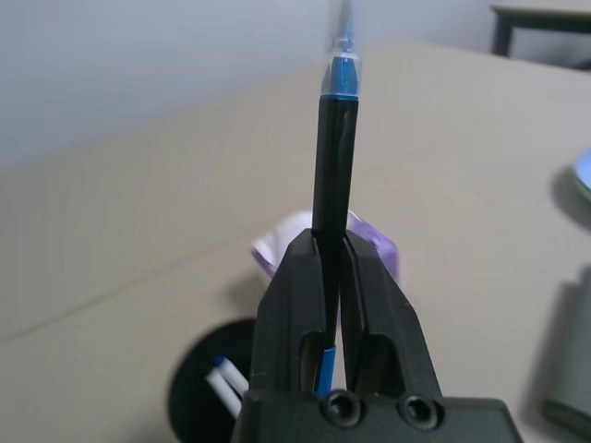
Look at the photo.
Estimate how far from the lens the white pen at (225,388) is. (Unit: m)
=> 0.210
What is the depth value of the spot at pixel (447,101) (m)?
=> 0.702
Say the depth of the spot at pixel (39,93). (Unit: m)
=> 0.860
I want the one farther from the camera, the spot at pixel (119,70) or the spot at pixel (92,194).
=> spot at pixel (119,70)
